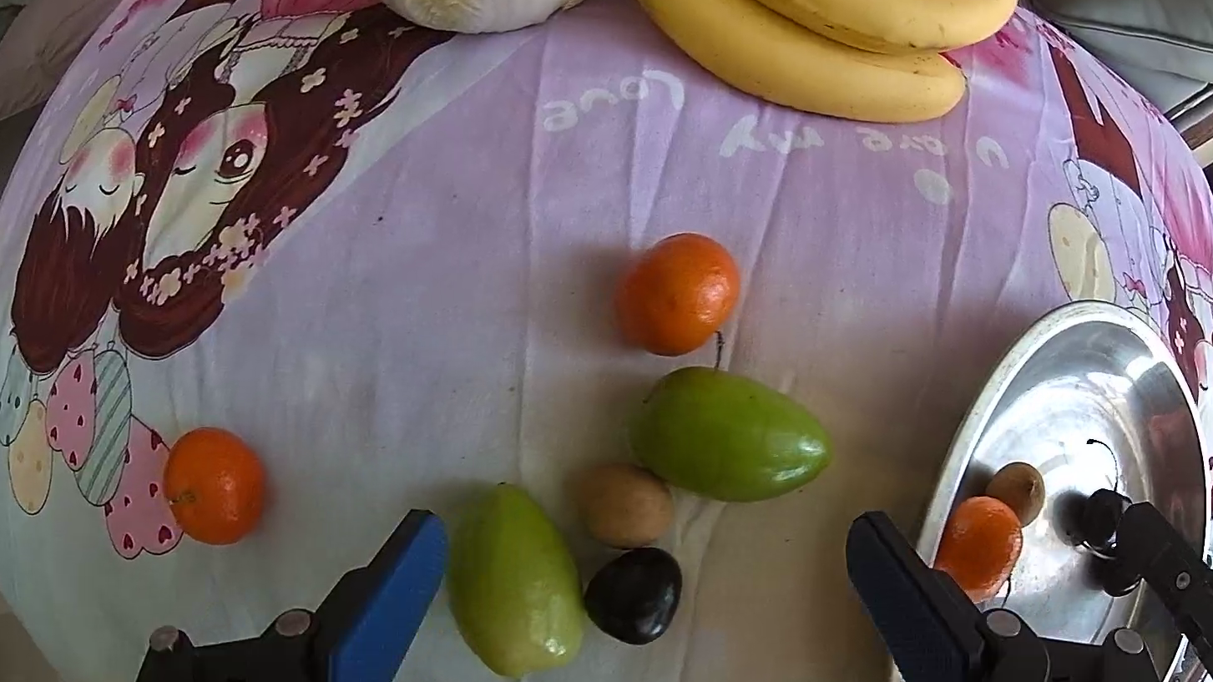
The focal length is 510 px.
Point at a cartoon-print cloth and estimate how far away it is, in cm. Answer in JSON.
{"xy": [291, 216], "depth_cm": 15.4}
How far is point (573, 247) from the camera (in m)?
0.160
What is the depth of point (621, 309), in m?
0.144
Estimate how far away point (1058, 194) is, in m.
0.186
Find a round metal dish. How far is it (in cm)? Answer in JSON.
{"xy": [1084, 393], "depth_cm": 16.8}
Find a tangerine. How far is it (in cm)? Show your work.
Location: (680, 292)
Edge pixels: (630, 342), (724, 248)
Size in pixels = √((724 - 630)² + (342 - 248)²) = 133 px
Real size ≈ 3.8 cm
Distance = focal length · real size / size in pixels = 510 · 3.8 / 133 = 14.6 cm
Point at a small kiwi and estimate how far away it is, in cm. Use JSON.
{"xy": [1014, 484], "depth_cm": 14.3}
